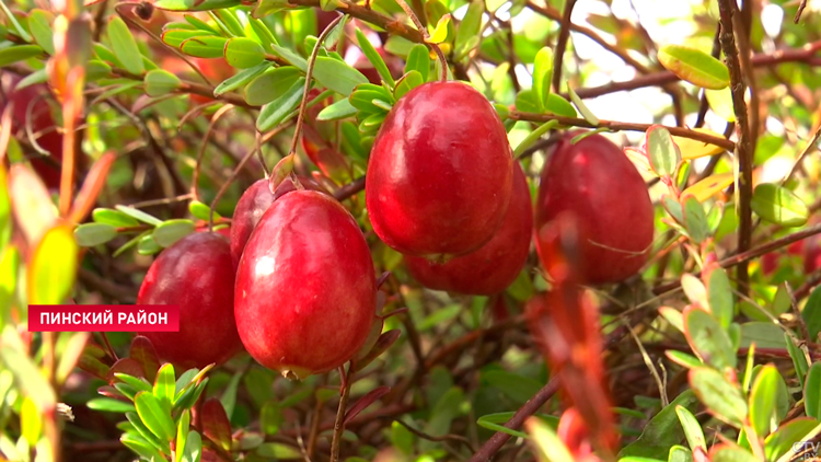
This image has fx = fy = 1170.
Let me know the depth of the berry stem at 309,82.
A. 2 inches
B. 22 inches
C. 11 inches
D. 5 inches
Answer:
D. 5 inches
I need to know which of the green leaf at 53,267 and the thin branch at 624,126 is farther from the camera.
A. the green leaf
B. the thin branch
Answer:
B. the thin branch
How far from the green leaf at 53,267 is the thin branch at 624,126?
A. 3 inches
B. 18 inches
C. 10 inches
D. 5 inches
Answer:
A. 3 inches
